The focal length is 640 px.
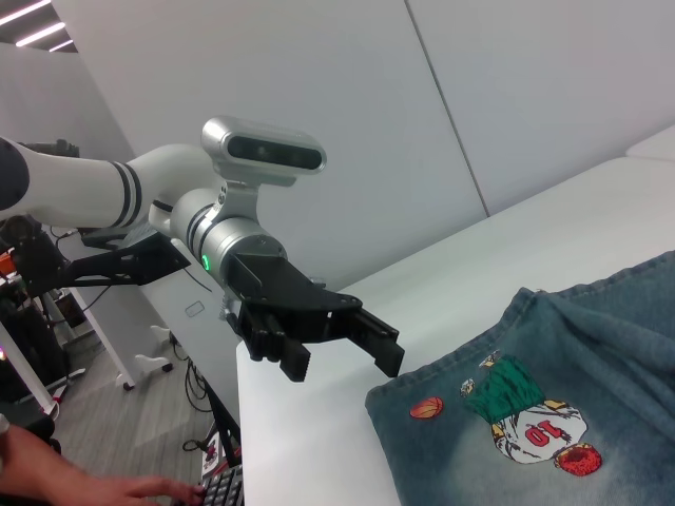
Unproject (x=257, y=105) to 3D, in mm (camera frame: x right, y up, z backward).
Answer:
(-107, 184, -791)

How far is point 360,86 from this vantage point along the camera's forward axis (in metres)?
0.81

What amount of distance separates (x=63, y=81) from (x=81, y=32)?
2122 millimetres

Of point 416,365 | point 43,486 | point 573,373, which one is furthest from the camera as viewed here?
point 43,486

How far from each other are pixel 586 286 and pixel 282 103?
0.43 m

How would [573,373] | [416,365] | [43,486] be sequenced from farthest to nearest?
[43,486]
[416,365]
[573,373]

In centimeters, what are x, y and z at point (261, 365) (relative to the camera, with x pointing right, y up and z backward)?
(-9.7, -12.8, -74.4)

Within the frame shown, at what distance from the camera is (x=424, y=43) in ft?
2.64

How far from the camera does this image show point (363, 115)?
2.682ft

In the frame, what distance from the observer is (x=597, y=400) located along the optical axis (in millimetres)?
419

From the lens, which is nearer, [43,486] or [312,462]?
[312,462]

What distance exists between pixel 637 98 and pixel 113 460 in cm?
197.7

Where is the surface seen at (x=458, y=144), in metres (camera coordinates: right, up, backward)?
(0.151, 0.147, -0.851)

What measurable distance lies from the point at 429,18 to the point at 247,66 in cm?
23.3

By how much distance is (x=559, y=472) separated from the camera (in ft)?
1.24

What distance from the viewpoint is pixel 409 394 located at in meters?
0.52

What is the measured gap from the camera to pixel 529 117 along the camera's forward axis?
2.813 feet

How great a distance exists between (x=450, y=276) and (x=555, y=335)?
0.899 feet

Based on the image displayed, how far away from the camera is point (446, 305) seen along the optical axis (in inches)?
26.40

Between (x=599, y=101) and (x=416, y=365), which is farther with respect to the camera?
(x=599, y=101)

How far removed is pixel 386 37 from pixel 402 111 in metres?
0.09

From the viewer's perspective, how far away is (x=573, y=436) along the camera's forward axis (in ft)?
1.31
